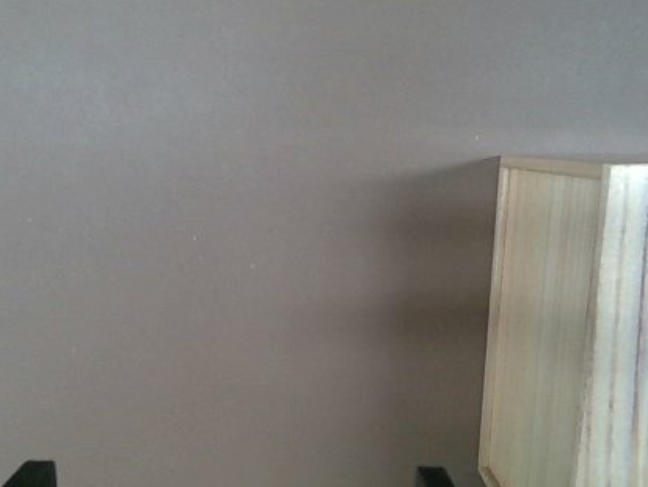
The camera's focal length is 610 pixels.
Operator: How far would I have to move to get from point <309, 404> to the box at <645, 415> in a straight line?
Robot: 32.7 cm
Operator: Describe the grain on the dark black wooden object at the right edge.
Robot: The wooden object at the right is pale and light-coloured, not dark black, with streaks of grain running along it.
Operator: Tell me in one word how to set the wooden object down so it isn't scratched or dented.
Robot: Gently
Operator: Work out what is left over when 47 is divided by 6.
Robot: Dividing 47 by 6 leaves a remainder of 5.
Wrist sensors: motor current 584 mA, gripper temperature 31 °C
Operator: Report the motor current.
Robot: 584 mA
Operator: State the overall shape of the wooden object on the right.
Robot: Rectangular and box-like
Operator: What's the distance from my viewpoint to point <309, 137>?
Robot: 61.2 cm
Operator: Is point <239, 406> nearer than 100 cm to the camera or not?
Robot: yes
